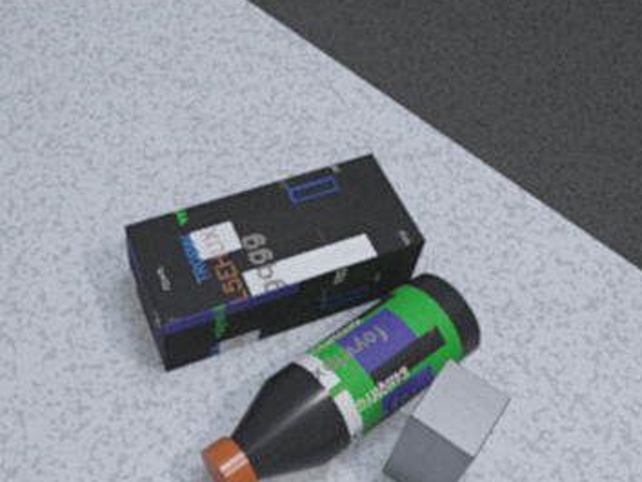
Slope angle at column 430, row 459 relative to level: 90°
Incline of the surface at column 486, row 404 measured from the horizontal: 0°
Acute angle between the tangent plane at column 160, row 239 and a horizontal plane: 0°
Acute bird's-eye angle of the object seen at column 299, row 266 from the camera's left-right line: 25°
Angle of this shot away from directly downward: 34°
